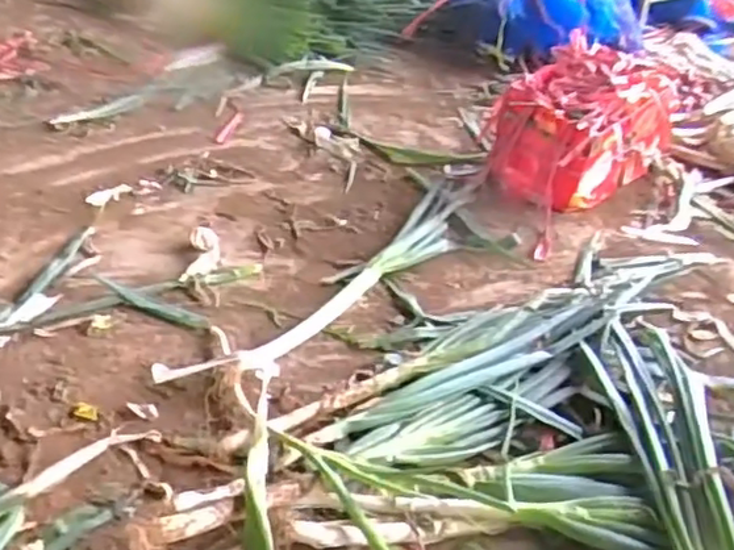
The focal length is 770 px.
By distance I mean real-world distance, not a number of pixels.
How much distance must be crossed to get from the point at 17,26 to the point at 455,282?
1902mm

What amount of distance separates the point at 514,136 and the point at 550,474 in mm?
904

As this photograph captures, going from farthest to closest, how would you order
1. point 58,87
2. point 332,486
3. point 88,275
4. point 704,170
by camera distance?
point 58,87
point 704,170
point 88,275
point 332,486

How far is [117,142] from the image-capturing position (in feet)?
6.267

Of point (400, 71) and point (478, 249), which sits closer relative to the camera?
point (478, 249)

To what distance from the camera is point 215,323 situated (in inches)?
52.79

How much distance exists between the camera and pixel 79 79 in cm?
226.8

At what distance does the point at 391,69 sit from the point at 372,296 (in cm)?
135.5

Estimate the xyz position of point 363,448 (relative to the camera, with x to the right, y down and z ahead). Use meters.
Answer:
(-0.005, 0.241, 1.070)

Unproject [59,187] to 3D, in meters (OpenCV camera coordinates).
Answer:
(-0.681, -0.194, 1.700)

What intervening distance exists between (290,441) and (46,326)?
0.510 m

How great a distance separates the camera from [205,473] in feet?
3.497

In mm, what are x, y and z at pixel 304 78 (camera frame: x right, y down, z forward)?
(-189, -596, 2324)

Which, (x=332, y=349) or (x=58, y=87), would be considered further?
(x=58, y=87)

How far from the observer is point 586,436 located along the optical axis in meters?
1.157

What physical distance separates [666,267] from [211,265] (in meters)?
0.917

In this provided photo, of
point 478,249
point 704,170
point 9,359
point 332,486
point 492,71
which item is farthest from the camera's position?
point 492,71

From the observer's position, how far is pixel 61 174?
5.735ft

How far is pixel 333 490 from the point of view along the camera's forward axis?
1.007 meters

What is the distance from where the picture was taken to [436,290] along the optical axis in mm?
1483

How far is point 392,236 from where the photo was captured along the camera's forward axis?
164.8 cm

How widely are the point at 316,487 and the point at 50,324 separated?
584 millimetres

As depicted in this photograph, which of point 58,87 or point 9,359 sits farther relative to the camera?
point 58,87
